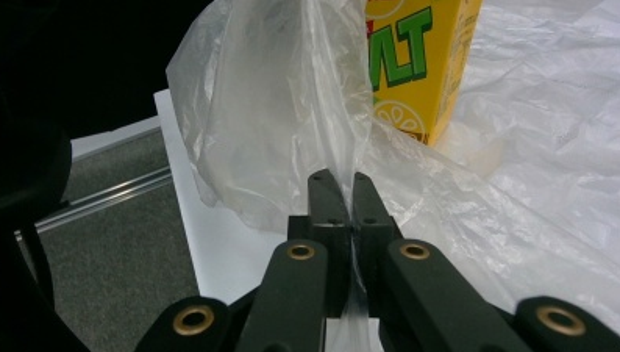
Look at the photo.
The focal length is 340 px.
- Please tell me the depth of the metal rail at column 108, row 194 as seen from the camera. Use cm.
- roughly 115.4 cm
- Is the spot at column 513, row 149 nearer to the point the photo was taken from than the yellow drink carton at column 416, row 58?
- nope
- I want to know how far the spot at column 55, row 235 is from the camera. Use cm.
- roughly 105.3 cm
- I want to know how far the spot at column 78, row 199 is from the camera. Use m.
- roughly 1.152 m
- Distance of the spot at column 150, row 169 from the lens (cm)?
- roughly 121.6 cm
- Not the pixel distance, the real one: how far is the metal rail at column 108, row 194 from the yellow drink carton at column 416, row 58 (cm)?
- roughly 124.3 cm
